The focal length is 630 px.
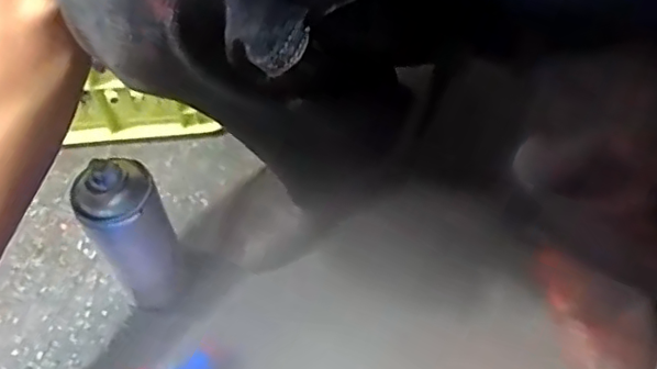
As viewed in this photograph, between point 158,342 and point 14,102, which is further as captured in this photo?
point 158,342

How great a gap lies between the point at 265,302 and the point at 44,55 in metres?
0.303

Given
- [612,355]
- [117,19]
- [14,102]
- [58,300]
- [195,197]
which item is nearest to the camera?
[117,19]

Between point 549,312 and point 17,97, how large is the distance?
464 millimetres

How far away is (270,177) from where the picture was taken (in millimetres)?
641

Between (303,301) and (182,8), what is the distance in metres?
0.383

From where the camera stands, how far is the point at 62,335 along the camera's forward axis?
57.6 centimetres

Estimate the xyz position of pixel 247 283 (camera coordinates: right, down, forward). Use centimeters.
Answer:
(-7.6, 9.4, 58.8)

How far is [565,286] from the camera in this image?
0.572 meters

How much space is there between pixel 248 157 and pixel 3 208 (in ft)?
1.054

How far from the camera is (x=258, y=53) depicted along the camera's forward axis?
272 millimetres

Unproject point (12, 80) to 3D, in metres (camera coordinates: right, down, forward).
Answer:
(-0.183, -0.060, 0.363)

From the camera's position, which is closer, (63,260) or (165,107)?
(63,260)

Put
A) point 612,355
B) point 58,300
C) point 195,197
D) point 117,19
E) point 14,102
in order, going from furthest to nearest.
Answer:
point 195,197, point 58,300, point 612,355, point 14,102, point 117,19

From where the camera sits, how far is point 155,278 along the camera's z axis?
54.2 centimetres

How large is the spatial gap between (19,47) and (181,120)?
1.124ft

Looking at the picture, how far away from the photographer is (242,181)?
66.4cm

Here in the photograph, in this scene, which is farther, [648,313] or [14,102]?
[648,313]

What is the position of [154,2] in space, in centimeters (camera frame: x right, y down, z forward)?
(-7.0, -7.3, 25.0)

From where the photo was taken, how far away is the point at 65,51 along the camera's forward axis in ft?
1.241

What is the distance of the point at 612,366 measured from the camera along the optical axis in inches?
21.04

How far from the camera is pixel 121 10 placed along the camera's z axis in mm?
255

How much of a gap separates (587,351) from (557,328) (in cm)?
3.0
